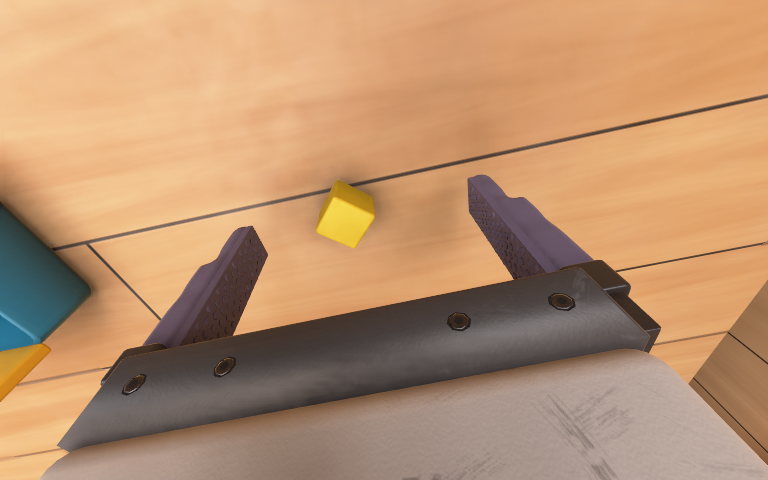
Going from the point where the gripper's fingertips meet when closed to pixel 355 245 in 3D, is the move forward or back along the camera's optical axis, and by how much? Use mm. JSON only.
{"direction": "forward", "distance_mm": 19}

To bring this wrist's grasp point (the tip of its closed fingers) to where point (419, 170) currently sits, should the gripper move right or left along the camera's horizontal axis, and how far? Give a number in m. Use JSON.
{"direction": "right", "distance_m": 0.033}

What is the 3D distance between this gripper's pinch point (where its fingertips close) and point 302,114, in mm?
63

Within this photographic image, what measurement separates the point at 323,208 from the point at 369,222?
30mm

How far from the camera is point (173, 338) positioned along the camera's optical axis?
0.091m

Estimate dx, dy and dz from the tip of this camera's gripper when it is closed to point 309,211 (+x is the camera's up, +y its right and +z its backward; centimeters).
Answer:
(0.7, -3.6, -3.3)

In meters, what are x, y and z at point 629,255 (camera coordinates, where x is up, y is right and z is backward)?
(-0.012, 0.192, -0.226)

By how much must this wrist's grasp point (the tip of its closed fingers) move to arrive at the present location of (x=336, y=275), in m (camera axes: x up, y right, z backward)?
(-0.038, -0.024, -0.064)

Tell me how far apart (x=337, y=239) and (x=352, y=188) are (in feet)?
0.106

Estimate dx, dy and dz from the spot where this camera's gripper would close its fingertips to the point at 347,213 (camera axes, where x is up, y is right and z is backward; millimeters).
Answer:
(3, -9, -6)

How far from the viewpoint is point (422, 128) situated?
161 mm

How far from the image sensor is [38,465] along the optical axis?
352mm

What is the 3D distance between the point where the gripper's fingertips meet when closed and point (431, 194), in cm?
5.5

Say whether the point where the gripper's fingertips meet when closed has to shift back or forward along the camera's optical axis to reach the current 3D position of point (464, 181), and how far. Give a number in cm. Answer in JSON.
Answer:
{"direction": "forward", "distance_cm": 2.9}

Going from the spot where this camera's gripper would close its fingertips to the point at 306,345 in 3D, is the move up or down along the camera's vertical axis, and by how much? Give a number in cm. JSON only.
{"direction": "down", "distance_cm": 3.4}

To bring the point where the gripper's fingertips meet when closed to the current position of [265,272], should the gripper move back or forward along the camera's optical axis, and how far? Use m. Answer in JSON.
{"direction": "forward", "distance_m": 0.058}

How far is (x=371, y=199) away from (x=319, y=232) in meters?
0.037

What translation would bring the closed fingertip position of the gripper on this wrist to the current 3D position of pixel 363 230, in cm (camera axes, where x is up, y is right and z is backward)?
(-0.6, 0.0, -1.3)

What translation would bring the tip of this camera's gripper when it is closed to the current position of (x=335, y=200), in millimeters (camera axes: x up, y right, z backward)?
(9, -14, -2)

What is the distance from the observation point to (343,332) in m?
0.063
